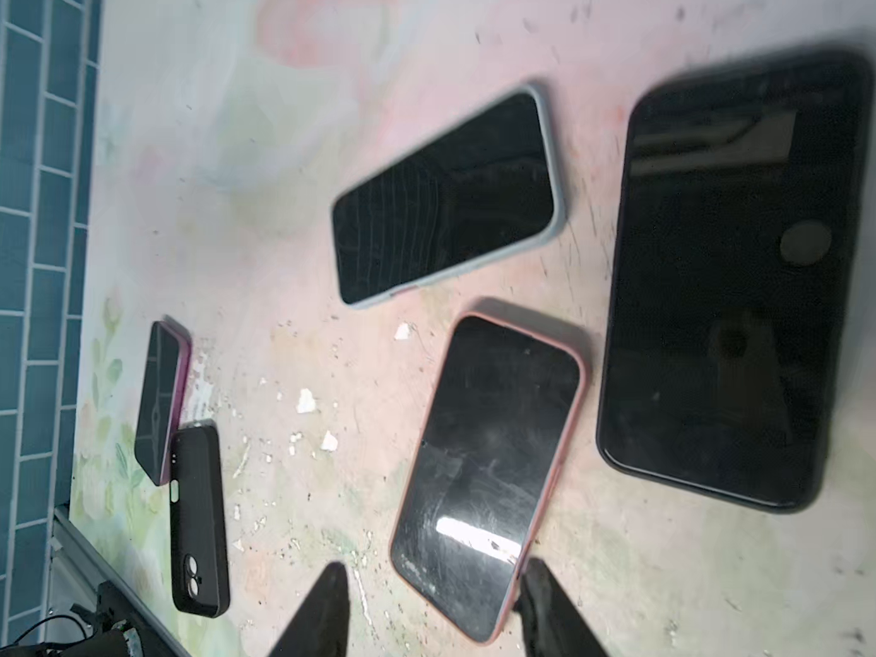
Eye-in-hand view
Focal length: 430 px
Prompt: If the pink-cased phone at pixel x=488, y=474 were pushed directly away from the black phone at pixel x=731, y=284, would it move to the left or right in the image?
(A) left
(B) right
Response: A

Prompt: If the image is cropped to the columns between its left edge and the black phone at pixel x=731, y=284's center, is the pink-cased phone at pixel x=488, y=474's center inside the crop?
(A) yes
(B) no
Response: A

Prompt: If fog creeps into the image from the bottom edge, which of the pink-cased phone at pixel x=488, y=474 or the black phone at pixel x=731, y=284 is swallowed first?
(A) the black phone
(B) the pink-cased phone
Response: B

